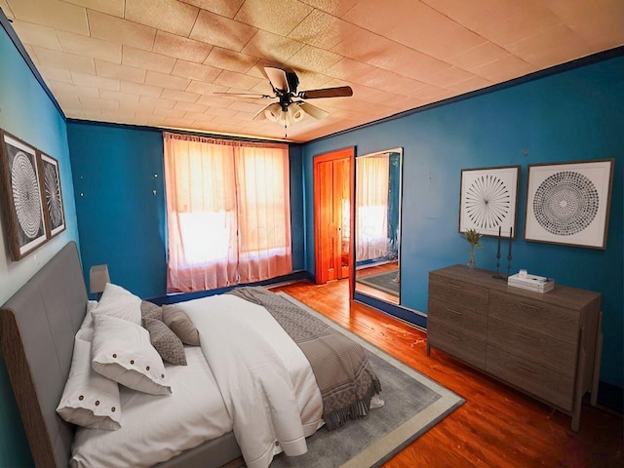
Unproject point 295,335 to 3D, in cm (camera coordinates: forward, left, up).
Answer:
(213, 12, -76)

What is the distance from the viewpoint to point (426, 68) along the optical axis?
6.98 ft

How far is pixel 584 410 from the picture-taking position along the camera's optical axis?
208cm

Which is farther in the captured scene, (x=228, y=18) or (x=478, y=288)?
(x=478, y=288)

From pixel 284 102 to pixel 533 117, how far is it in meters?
2.03

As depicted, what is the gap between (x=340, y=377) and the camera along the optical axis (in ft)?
6.25

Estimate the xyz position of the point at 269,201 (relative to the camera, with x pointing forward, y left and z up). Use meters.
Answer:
(4.73, 0.70, 0.54)

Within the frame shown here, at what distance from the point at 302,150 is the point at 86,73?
11.2 feet

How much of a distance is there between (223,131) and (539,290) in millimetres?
3969

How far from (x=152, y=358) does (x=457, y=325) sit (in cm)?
235

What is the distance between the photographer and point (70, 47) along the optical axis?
1.74 meters

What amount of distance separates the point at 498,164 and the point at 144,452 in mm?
3230

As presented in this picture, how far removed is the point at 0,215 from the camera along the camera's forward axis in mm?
1244

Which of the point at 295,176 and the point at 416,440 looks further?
the point at 295,176

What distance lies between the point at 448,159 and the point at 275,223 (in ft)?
9.27

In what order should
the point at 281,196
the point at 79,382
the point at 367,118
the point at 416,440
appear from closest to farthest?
the point at 79,382 → the point at 416,440 → the point at 367,118 → the point at 281,196

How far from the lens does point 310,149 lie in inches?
196

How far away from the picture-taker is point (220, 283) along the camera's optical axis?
14.4 feet

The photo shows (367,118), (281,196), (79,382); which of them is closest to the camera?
(79,382)

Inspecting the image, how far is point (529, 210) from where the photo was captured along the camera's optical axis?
2.38 m

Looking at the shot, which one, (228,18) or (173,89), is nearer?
(228,18)

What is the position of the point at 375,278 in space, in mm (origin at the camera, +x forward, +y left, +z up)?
(4137, -926, -643)

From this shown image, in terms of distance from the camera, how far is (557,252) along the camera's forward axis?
2275mm
